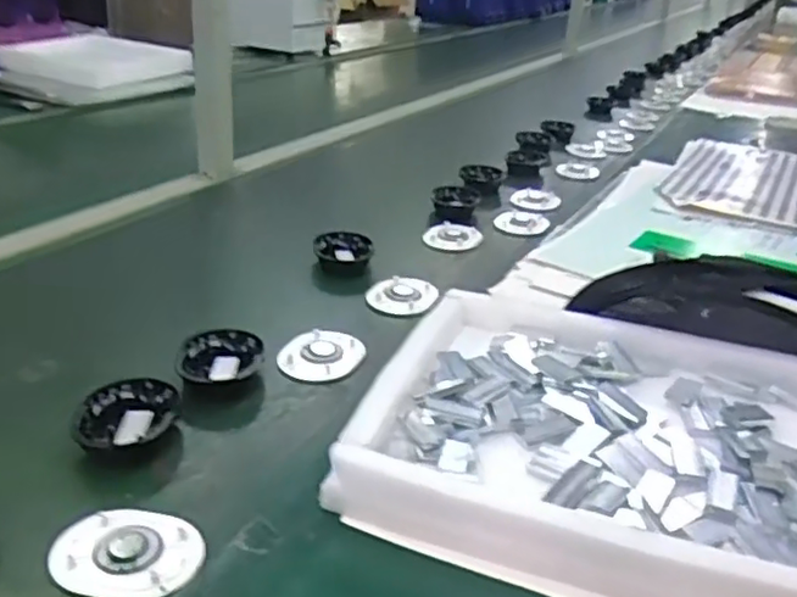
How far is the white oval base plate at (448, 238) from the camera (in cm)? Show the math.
Endpoints: (424, 232), (481, 243)
Actual size ≈ 7.7 cm
Size in the image = √((481 − 424)² + (243 − 232)²) = 58 px
Focal length ≈ 750 px
Distance from the camera = focal length × actual size ÷ size in the image = 750 × 7.7 ÷ 58 = 99.6 cm
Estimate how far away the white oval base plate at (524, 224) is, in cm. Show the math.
Endpoints: (494, 219), (549, 227)
Actual size ≈ 8.0 cm
Size in the image = √((549 − 494)² + (227 − 219)²) = 56 px
Distance from the camera = focal length × actual size ÷ size in the image = 750 × 8.0 ÷ 56 = 107.1 cm
